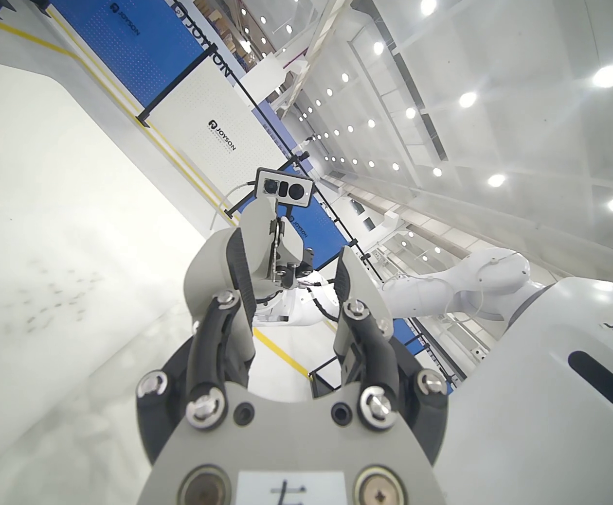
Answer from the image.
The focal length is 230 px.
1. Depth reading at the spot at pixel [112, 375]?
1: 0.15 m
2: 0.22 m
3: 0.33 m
2
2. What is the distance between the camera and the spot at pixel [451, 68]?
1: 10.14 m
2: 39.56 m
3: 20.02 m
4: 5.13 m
4
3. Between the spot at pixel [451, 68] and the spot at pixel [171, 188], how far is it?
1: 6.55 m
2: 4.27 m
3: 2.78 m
1
